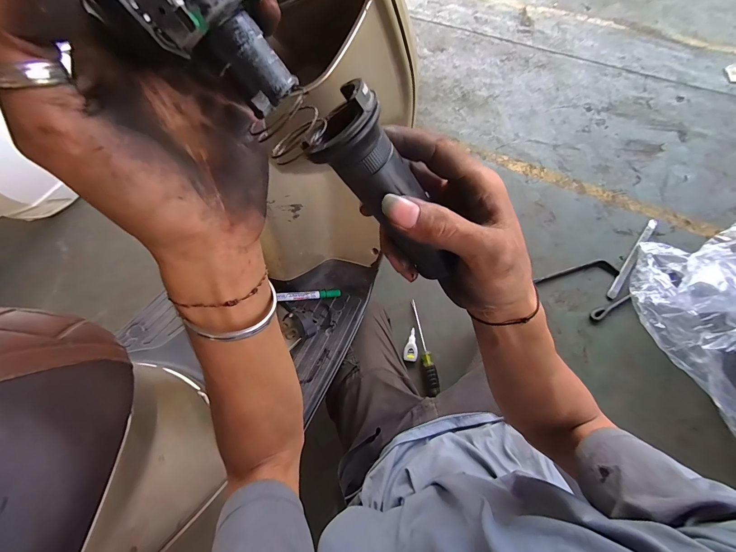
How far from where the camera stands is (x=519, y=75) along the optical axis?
1236 millimetres

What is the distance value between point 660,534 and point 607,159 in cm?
115.9

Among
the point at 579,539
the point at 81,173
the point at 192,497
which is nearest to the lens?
the point at 81,173

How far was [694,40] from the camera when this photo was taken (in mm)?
1209

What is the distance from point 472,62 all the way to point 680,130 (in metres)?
0.739

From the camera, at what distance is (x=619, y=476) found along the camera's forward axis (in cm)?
27.7

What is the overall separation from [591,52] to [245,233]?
1623 millimetres

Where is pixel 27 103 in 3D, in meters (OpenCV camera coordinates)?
(-0.105, -0.053, 0.102)

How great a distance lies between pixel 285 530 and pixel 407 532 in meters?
0.200

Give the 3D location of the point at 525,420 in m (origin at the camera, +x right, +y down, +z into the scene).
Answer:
(0.167, 0.154, 0.353)

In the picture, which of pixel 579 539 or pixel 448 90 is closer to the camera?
pixel 579 539

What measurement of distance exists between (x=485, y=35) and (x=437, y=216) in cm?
155.1

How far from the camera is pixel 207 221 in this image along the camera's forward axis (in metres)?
0.152

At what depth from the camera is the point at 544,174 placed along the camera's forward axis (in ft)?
3.496

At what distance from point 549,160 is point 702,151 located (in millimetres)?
464

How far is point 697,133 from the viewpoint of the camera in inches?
42.31

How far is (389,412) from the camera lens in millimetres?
607

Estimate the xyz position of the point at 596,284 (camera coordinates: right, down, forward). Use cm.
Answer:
(62.8, 2.4, 91.2)

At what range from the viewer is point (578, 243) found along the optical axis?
964 mm

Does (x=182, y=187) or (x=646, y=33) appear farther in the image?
(x=646, y=33)

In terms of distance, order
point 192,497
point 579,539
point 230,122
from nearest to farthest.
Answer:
point 230,122 < point 579,539 < point 192,497

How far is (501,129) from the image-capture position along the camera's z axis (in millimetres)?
1147

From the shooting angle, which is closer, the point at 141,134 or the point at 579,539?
the point at 141,134
